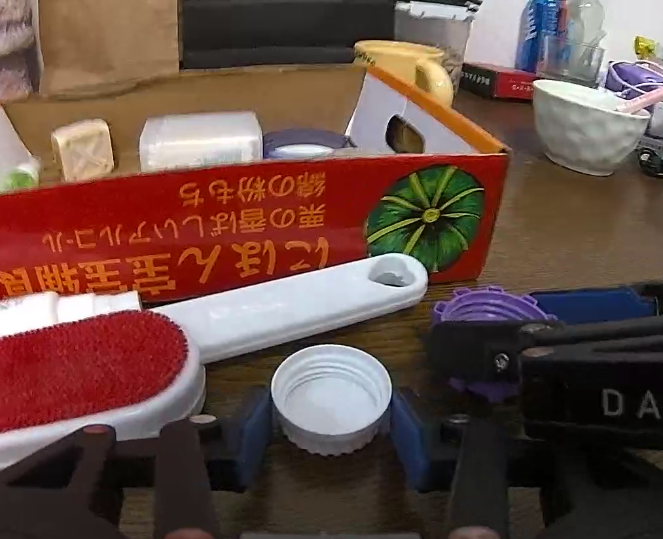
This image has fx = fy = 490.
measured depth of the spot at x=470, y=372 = 14.4 centimetres
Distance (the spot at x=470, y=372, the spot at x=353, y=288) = 7.3 centimetres
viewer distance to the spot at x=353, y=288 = 20.5 centimetres
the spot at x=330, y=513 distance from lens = 14.1 centimetres
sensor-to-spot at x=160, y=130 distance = 32.0 centimetres
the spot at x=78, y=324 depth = 16.5 centimetres
